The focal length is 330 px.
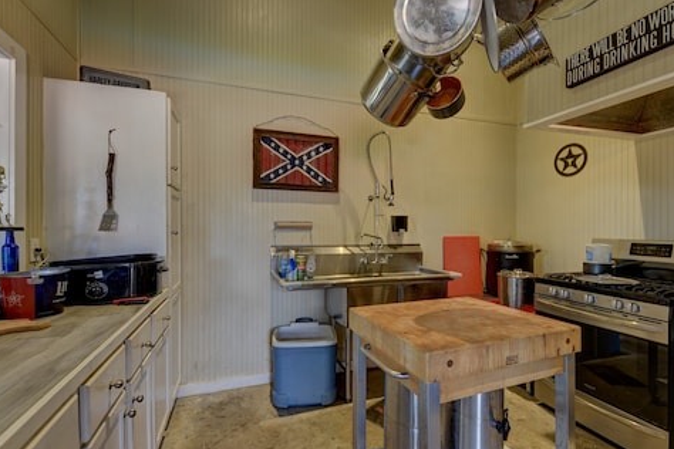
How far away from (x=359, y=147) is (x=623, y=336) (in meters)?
2.30

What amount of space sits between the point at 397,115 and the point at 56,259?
77.3 inches

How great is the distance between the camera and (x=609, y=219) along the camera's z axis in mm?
2845

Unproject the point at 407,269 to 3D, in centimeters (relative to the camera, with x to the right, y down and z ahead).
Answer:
(67, 44, 320)

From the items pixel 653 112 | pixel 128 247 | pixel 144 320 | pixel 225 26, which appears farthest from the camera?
pixel 225 26

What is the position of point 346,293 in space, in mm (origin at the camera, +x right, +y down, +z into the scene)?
(61, 522, 2461)

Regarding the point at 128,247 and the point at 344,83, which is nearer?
the point at 128,247

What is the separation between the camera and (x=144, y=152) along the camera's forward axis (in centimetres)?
187

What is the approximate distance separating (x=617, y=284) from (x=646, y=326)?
1.16 ft

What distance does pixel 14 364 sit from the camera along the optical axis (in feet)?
2.74

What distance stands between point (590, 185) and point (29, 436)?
3793 millimetres

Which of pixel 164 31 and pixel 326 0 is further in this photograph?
pixel 326 0

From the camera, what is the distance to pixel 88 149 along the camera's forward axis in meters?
1.78

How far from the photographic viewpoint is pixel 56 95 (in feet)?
5.74

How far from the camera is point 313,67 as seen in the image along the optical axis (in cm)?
293

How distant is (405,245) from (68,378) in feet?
9.20

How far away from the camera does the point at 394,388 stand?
1530mm

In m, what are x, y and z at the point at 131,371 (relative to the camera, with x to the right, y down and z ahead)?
(-0.82, 0.59, 1.25)

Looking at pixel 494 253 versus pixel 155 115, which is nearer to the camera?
pixel 155 115

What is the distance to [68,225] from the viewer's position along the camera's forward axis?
173 centimetres

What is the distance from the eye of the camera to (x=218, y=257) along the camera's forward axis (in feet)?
8.61

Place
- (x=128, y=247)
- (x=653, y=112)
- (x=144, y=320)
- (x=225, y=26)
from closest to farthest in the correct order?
(x=144, y=320) < (x=128, y=247) < (x=653, y=112) < (x=225, y=26)

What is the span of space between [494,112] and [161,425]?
4.08 metres
